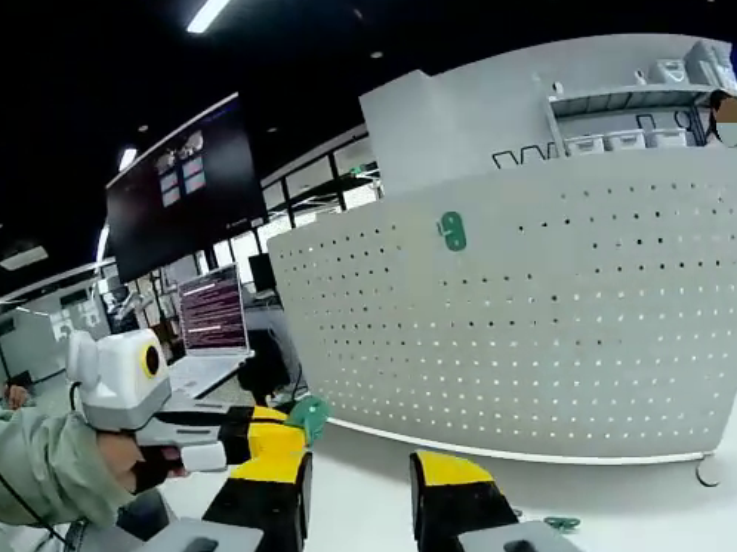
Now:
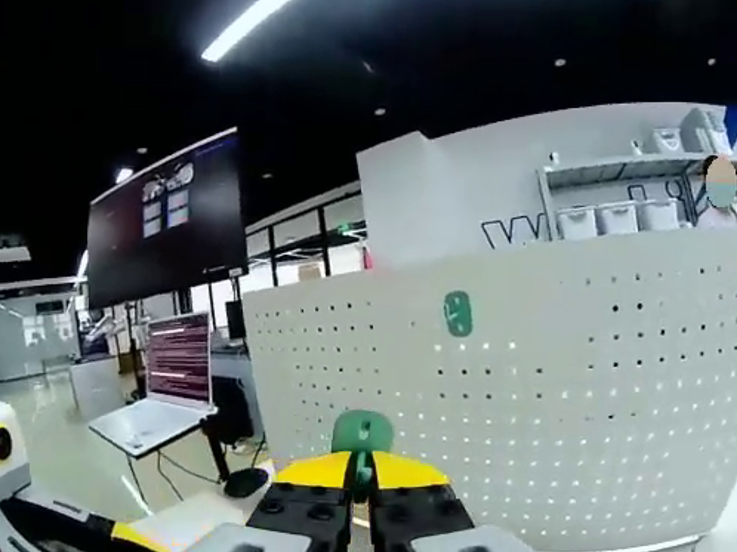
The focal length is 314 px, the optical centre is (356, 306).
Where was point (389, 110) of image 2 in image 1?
[386, 52]
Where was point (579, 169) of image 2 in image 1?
[584, 98]
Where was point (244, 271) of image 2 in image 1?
[265, 221]
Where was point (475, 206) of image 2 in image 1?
[483, 138]
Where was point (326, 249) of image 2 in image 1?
[341, 193]
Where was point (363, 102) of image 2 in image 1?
[358, 48]
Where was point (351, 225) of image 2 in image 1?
[363, 167]
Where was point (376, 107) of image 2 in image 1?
[372, 51]
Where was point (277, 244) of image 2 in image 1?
[292, 195]
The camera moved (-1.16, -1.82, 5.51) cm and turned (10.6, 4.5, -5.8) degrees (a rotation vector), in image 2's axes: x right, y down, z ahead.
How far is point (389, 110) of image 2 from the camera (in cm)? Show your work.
In image 1: (386, 52)
Lens distortion: too large to triangulate
Depth by eye ≈ 233.3 cm
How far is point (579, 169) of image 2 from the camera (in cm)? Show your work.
In image 1: (584, 98)
Lens distortion: too large to triangulate
Depth by eye ≈ 160.7 cm
